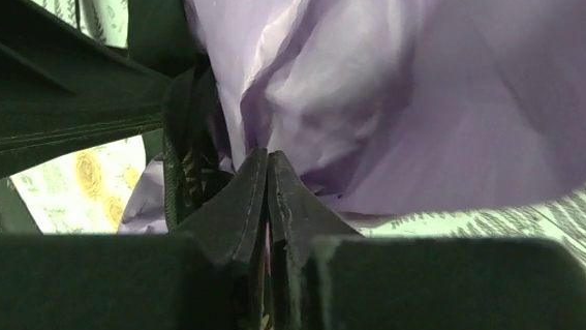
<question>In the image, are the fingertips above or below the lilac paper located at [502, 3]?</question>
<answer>The fingertips appear below the lilac paper located at [502, 3] in the image.</answer>
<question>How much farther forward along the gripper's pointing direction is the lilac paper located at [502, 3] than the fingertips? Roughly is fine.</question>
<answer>The approach-axis offset between the TCP and the lilac paper located at [502, 3] is 3 cm.</answer>
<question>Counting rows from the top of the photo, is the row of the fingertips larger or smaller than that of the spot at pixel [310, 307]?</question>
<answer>The row number is smaller for the fingertips.</answer>
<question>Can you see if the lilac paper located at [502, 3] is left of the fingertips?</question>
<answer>No</answer>
